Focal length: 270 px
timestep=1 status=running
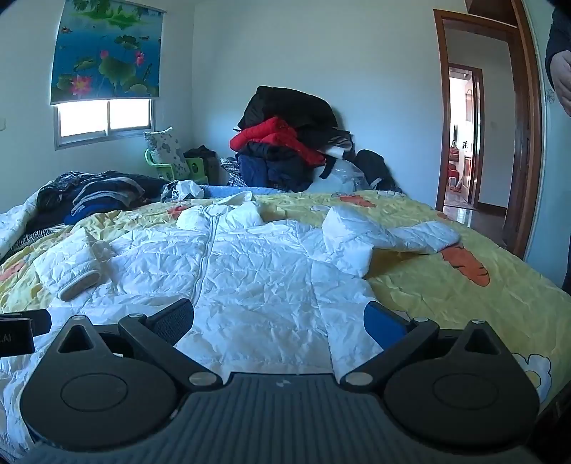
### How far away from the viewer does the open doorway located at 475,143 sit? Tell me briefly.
About 2.919 metres from the camera.

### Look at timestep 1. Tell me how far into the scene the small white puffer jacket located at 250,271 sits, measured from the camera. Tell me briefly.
About 0.435 metres from the camera.

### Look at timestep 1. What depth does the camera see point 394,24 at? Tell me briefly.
1.575 metres or so.

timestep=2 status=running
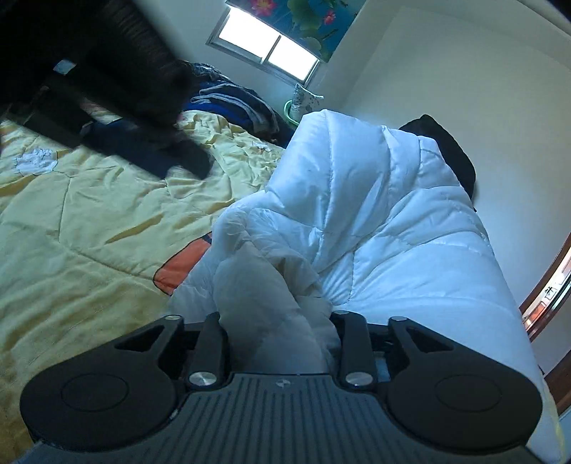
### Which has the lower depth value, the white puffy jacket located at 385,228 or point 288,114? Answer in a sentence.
The white puffy jacket located at 385,228 is nearer.

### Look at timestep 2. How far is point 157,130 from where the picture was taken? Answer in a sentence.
The camera is 0.078 metres from point 157,130.

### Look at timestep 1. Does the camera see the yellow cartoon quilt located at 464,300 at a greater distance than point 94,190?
nope

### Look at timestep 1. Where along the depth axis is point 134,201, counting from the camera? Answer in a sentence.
I'd say 0.902 metres.

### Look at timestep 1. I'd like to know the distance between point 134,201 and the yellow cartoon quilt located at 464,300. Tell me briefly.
Looks like 1.051 metres.

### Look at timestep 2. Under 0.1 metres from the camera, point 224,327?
yep

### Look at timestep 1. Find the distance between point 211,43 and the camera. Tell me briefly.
Looks like 2.354 metres.

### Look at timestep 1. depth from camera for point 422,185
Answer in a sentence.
It's 2.026 metres away.

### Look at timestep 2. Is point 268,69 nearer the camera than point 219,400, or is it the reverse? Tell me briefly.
Point 219,400, it seems.

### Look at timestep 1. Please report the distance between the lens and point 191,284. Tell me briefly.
0.407 metres or so.

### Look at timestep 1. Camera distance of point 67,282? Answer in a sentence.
Its depth is about 0.333 metres.

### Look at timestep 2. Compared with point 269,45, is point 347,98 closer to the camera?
nope

